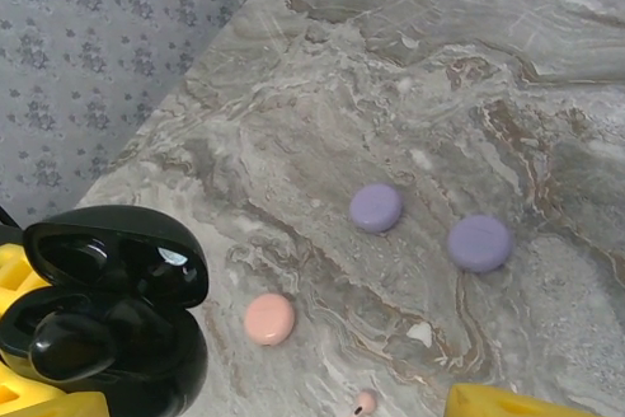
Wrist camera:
Input: If a vertical line swept across the image from right to left, which would it hit last: the pink disc at x=271, y=314 or the small lilac disc at x=375, y=209?
Output: the pink disc
Input: Suppose wrapping paper unrolled sideways across the frame reached the pink disc at x=271, y=314 first and the small lilac disc at x=375, y=209 second. Which edge, left or right, did it start at?
Output: left
